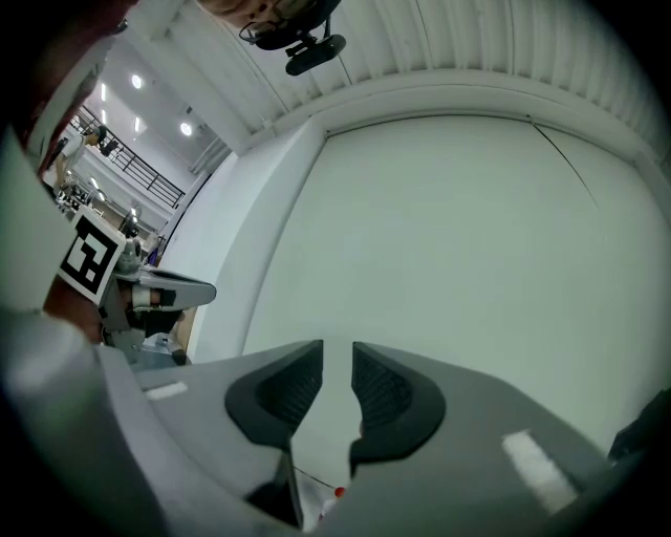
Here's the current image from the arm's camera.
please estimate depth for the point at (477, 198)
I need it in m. 0.459m.
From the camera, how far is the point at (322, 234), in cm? 69.5cm.
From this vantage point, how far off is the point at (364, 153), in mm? 849mm.
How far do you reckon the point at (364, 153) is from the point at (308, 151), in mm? 436mm.
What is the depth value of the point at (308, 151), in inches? 39.9in.
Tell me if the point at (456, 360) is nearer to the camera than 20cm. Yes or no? No.
